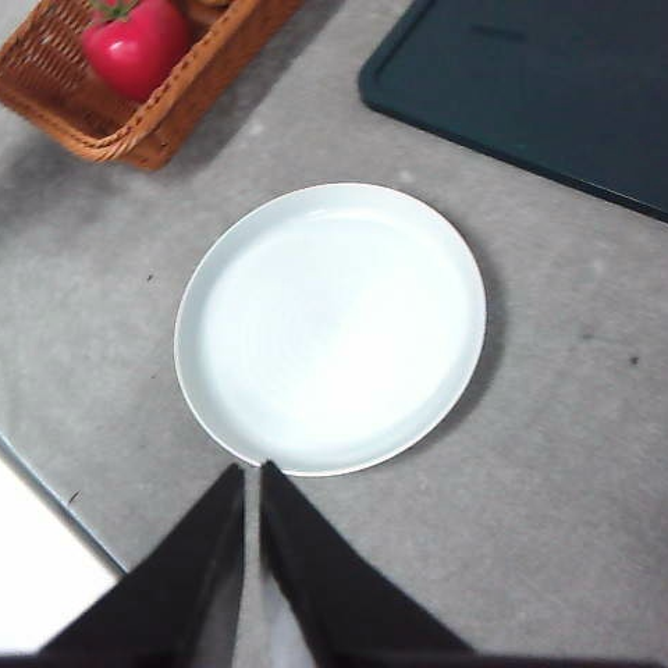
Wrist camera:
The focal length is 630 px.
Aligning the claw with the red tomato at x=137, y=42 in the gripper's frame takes 8 centimetres to the left and 10 centimetres up.
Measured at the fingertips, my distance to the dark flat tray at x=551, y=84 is 37 centimetres.
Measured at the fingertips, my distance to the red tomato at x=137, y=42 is 42 centimetres.
